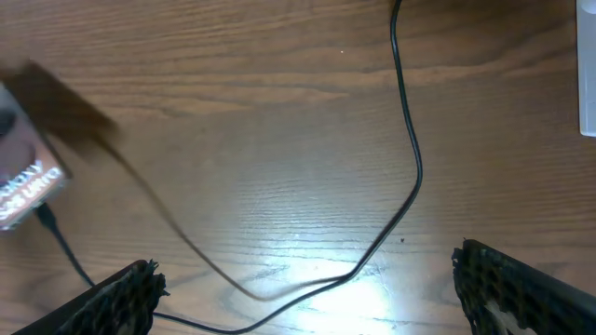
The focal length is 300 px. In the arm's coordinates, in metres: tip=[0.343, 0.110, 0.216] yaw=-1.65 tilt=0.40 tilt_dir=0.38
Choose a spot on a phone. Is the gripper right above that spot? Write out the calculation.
Phone: pixel (23, 181)
Spot straight below the gripper: (335, 184)
Error right in the picture ~ -0.297 m
Error up in the picture ~ 0.002 m
Picture right, in the arm's axes = (cos(yaw), sin(yaw)) = (cos(-1.65), sin(-1.65)) = (-0.079, -0.997)
Picture up, in the arm's axes = (-sin(yaw), cos(yaw)) = (0.997, -0.079)
Move = error right * picture right + error up * picture up = -0.297 * (-0.079, -0.997) + 0.002 * (0.997, -0.079) = (0.025, 0.296) m
Target = tip + move = (0.343, 0.110) + (0.025, 0.296) = (0.368, 0.406) m
Length of the move = sqrt(0.025**2 + 0.296**2) = 0.297 m
Lined up (within 0.02 m)? 0.297 >= 0.02, so no
